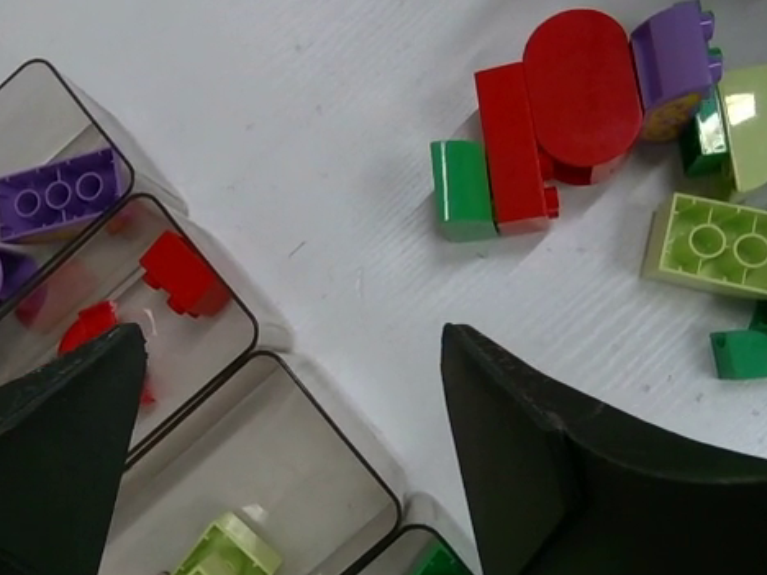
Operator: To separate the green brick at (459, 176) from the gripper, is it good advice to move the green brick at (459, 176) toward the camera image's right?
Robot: Yes
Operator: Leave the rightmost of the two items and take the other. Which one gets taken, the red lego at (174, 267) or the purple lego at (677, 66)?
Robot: The red lego
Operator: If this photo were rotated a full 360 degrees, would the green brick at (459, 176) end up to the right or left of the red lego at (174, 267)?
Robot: Right
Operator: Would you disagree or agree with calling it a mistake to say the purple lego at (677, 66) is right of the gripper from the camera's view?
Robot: Disagree
